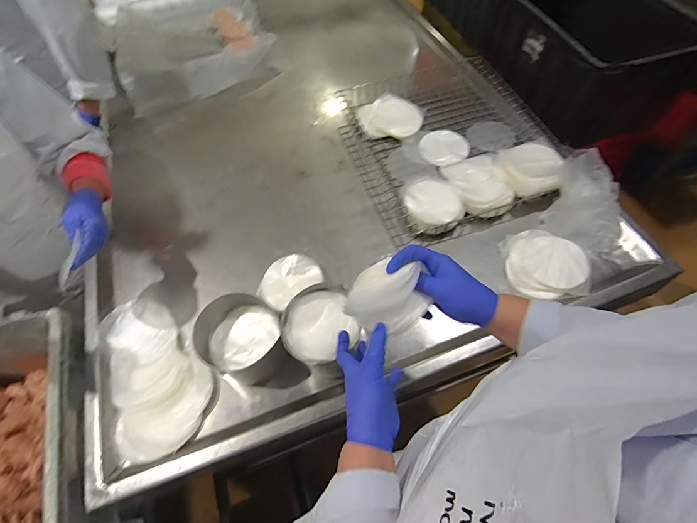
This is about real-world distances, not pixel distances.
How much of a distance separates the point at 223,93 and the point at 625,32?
1180mm

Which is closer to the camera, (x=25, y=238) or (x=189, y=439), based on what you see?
(x=189, y=439)

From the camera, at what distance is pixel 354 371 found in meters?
0.478

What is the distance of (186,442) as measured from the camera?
623mm

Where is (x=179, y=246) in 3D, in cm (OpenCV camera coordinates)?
(-38.2, -3.4, 83.2)

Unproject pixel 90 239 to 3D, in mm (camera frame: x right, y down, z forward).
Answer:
(-443, -38, 635)

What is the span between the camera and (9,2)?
882 mm

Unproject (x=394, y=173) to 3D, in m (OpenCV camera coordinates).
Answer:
(0.115, -0.220, 0.924)

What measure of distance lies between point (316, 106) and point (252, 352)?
0.755 m

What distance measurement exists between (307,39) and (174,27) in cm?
50.2

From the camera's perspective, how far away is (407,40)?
129.0cm

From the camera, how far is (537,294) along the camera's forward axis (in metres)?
0.731

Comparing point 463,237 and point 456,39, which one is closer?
point 463,237

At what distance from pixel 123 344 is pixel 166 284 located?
143mm

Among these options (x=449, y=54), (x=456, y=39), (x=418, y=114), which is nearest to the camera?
(x=418, y=114)

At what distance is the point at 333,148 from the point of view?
0.977 meters

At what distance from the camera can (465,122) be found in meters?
1.001

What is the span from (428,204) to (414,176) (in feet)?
0.448

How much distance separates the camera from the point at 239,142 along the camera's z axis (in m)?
1.031

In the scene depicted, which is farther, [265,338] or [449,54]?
[449,54]

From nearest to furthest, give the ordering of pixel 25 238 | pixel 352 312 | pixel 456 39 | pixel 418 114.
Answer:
pixel 352 312
pixel 25 238
pixel 418 114
pixel 456 39

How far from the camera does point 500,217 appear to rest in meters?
0.837

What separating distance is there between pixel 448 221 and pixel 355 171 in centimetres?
28.2
